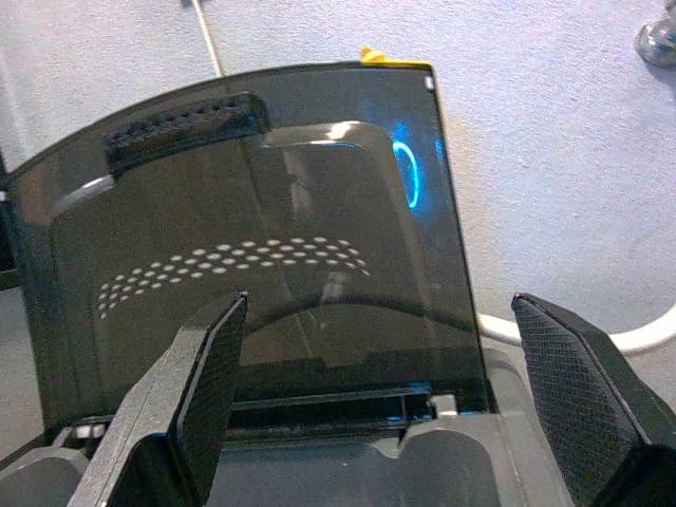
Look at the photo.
Along the viewing direction, how far away is the lid at pixel (255, 243)?

14.3 inches.

